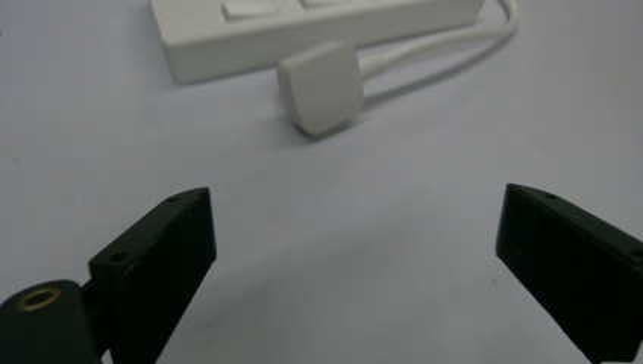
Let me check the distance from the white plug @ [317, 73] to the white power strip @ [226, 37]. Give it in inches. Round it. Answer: 2 inches
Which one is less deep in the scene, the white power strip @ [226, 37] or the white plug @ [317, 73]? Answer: The white plug
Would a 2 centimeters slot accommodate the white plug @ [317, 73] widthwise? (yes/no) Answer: No
